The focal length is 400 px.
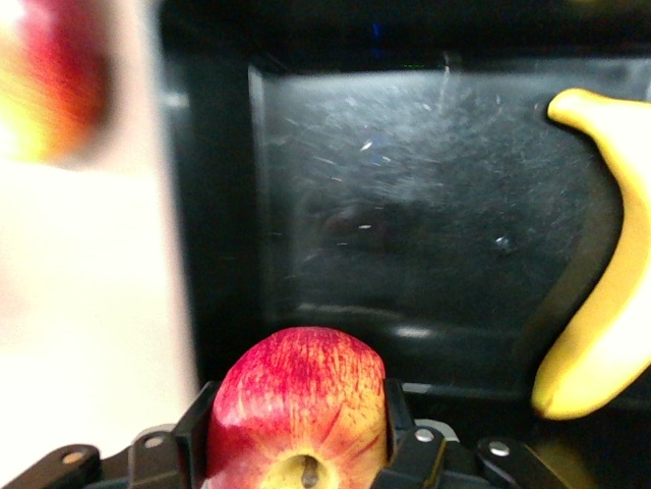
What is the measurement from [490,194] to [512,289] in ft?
0.210

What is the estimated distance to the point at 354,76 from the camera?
0.729 ft

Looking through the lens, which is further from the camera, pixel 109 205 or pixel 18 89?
pixel 109 205

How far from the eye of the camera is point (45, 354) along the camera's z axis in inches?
12.36

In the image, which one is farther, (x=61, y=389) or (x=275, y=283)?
(x=61, y=389)

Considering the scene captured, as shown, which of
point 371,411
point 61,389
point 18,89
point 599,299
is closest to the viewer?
point 371,411

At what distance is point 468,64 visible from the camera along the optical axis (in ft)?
0.702

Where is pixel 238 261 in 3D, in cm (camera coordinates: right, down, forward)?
(-5.0, 0.7, 21.9)

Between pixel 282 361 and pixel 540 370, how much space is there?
0.638 ft

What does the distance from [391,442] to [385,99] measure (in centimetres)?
17.7

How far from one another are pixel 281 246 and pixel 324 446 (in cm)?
15.2

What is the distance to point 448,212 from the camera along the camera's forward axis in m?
0.240

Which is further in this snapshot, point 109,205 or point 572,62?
point 109,205

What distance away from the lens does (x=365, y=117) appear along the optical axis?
0.749ft

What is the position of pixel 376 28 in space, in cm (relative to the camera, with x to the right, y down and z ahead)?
(2.4, -11.0, 19.6)

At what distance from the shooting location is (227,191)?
0.201 metres

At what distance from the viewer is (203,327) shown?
18.5 centimetres

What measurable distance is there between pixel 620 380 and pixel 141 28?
34.2cm

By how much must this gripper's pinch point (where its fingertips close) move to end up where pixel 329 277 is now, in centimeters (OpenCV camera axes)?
(1.1, -4.3, 9.7)

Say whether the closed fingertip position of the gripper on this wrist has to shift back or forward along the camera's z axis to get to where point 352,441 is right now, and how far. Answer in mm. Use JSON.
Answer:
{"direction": "back", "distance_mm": 40}

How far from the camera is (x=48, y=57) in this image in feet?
0.643

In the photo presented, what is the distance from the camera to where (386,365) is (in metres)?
0.276

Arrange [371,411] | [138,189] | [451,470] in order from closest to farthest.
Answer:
[451,470] < [371,411] < [138,189]

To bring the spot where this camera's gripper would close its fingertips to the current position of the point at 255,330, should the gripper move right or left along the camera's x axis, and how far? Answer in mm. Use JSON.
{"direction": "left", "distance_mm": 36}

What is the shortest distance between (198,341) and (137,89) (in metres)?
0.161

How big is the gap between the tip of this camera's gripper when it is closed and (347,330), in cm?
11.0

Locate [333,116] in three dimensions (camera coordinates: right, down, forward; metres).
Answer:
(0.003, -0.077, 0.230)
